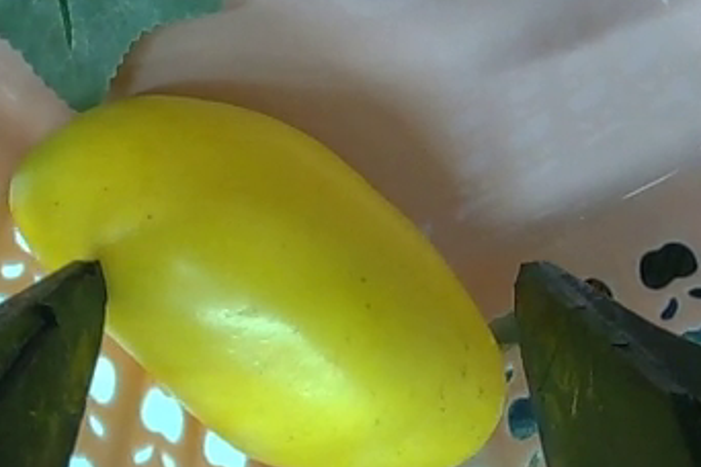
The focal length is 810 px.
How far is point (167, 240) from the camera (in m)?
0.145
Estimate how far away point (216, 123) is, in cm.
15.5
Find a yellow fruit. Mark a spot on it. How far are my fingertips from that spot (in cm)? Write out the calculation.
Where the fingertips would meet: pixel (311, 261), depth ~ 14.9 cm
Yellow fruit: pixel (279, 298), depth ~ 14.4 cm
Forward = object depth - fingertip depth = 14.4 - 14.9 = -0.5 cm
Right of the fingertips ~ -0.6 cm
Down from the fingertips ~ 0.6 cm
Distance = sqrt(forward**2 + right**2 + down**2) = sqrt((-0.5)**2 + (-0.6)**2 + 0.6**2) = 1.0 cm
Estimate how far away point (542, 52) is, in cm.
17.7
